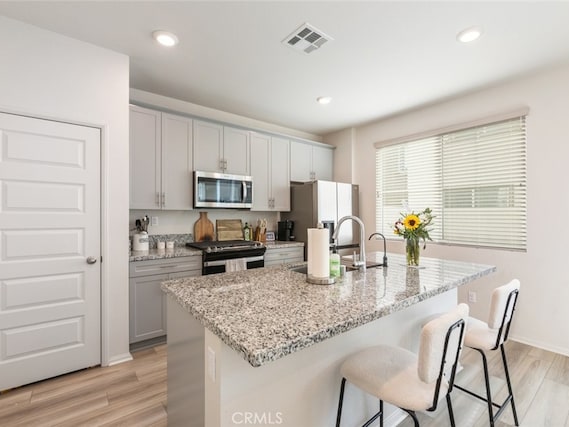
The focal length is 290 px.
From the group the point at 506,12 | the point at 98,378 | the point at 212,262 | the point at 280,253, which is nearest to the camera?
the point at 506,12

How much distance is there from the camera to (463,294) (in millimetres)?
3283

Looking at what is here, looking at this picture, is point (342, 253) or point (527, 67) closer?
point (527, 67)

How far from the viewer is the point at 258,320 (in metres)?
1.02

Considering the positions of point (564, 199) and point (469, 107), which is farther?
point (469, 107)

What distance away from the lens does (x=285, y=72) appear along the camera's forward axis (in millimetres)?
2797

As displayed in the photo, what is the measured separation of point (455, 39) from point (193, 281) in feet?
8.54

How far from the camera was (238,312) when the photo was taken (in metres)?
1.11

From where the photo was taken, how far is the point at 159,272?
285 centimetres

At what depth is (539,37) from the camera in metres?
2.14

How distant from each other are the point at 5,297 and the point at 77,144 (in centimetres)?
122

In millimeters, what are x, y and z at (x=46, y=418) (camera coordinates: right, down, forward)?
(-1490, 1289, 1859)

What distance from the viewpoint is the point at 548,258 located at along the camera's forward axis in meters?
2.66

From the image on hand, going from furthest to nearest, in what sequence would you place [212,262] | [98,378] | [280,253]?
[280,253] > [212,262] > [98,378]

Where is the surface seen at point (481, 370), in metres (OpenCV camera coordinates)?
(1.62, 1.29, 2.28)

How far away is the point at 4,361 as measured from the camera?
213cm

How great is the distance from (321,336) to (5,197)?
2.47 meters

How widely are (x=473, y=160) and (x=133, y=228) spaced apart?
12.9 feet

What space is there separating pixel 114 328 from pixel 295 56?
9.29 feet

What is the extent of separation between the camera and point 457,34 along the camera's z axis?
2129mm

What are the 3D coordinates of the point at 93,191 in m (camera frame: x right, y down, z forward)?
(-1.57, -0.18, 2.43)

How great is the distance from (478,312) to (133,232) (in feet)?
13.0

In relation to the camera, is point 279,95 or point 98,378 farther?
point 279,95
